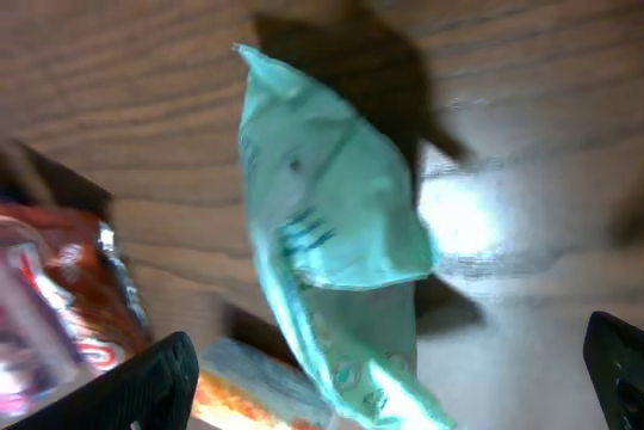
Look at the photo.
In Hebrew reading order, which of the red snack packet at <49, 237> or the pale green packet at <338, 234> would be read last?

the red snack packet

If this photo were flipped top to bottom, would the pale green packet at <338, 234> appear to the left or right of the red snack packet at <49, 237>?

right

